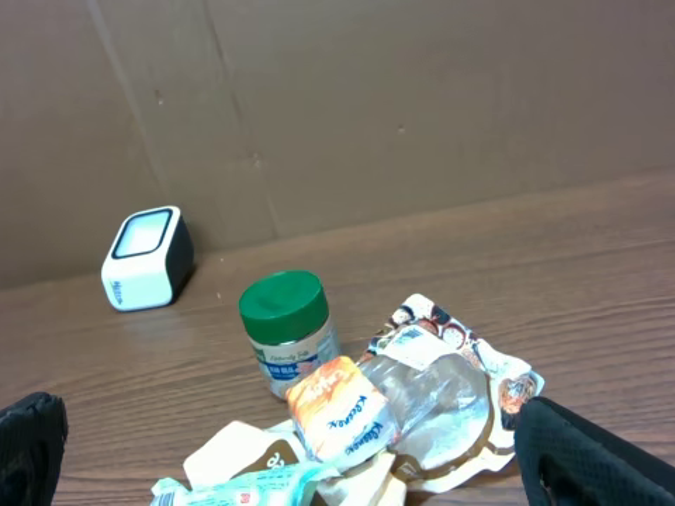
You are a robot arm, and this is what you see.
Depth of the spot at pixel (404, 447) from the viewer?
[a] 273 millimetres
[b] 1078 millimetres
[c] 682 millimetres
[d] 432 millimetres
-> a
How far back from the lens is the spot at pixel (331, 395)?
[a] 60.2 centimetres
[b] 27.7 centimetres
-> b
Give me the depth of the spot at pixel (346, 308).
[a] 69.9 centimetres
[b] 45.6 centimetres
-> b
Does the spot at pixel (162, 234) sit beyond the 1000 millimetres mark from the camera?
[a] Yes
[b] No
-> b
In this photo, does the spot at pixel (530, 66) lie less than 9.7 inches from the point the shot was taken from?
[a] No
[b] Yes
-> a
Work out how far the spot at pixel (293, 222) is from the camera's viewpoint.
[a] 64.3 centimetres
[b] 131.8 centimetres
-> a
